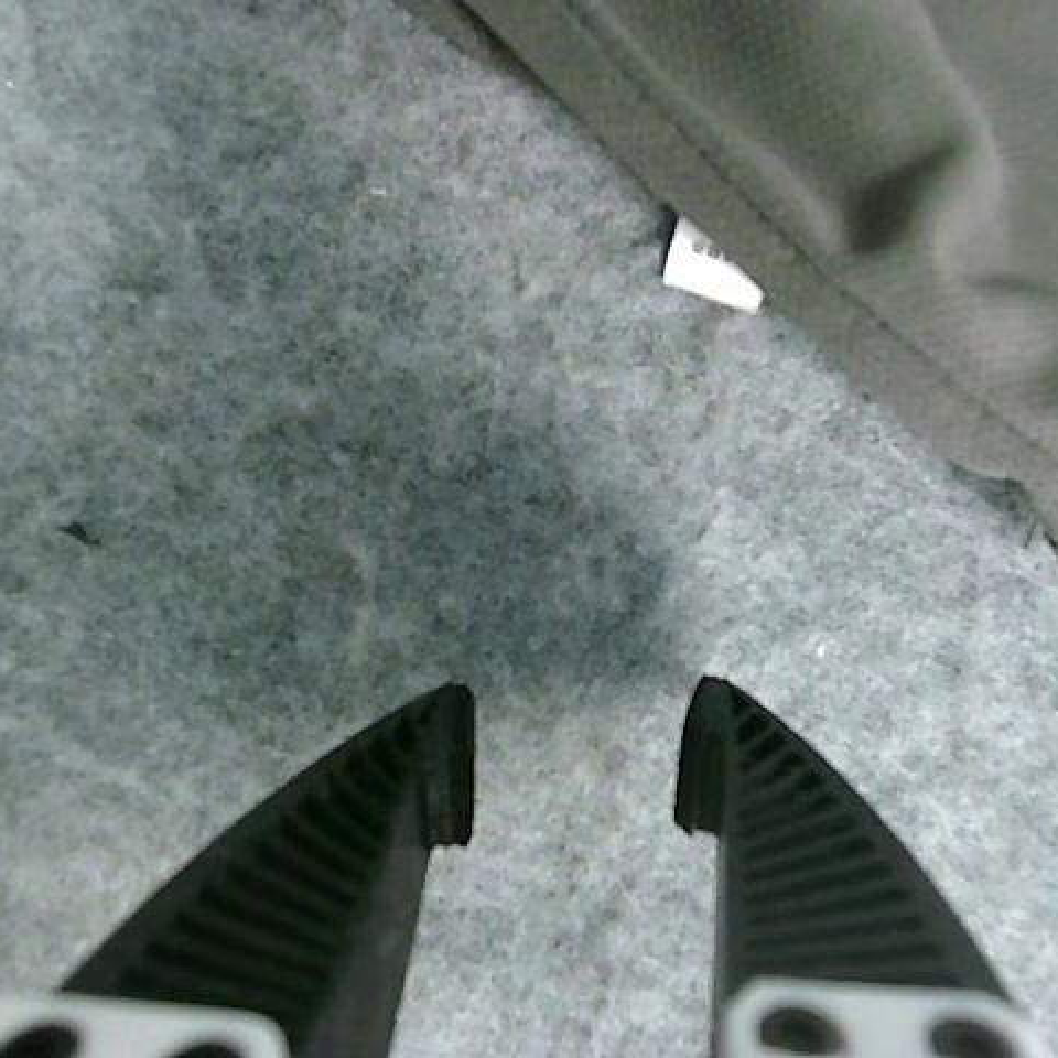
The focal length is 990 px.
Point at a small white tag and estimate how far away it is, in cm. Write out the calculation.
Pixel: (710, 261)
Opposite edges: (666, 250), (750, 278)
Size in the image = √((750 - 666)² + (278 - 250)²) = 89 px
Actual size ≈ 1.2 cm
Depth = focal length · actual size / size in the image = 990 · 1.2 / 89 = 13.3 cm
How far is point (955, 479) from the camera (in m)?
0.140
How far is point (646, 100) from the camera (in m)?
0.136
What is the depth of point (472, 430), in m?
0.137
